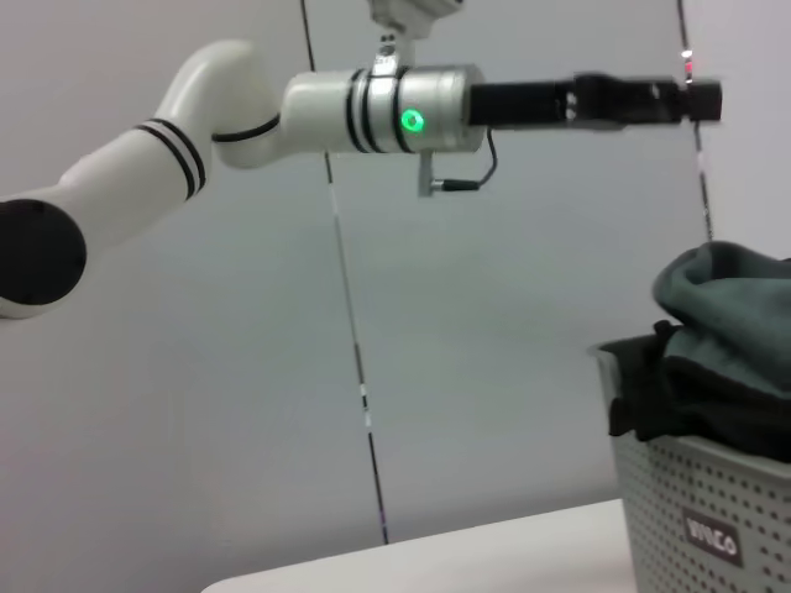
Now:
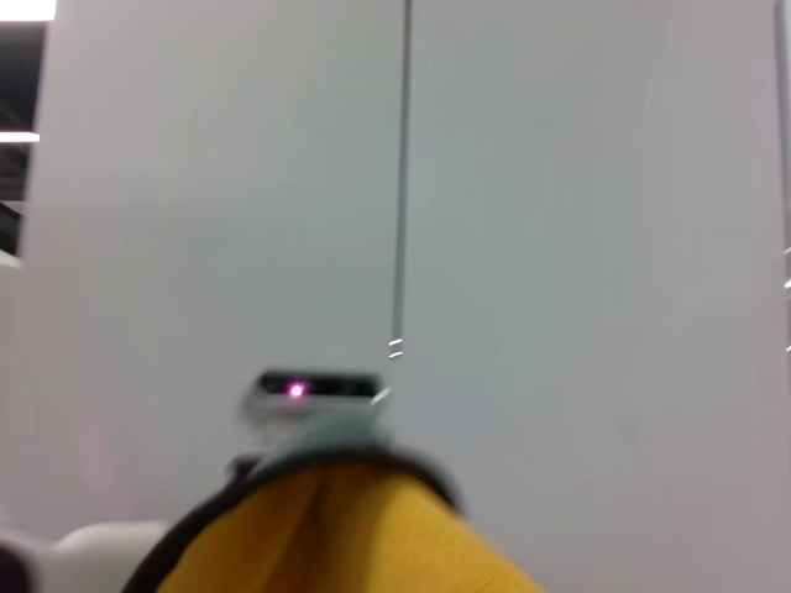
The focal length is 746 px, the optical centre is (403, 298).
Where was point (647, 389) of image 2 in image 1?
[555, 69]
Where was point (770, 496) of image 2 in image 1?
[670, 145]
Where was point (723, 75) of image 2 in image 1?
out of view
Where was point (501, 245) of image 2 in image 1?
out of view
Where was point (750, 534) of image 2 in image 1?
[656, 181]
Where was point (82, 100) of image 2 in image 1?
out of view
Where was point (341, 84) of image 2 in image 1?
out of view
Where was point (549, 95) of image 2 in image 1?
out of view
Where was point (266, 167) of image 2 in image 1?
out of view
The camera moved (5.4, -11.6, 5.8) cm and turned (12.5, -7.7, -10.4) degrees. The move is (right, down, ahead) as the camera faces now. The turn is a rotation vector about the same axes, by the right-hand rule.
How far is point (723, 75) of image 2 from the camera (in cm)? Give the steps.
Same point in image 1: out of view, so can't triangulate
Depth ≈ 80.6 cm
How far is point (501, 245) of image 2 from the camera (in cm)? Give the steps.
Same point in image 1: out of view, so can't triangulate
Depth ≈ 77.7 cm
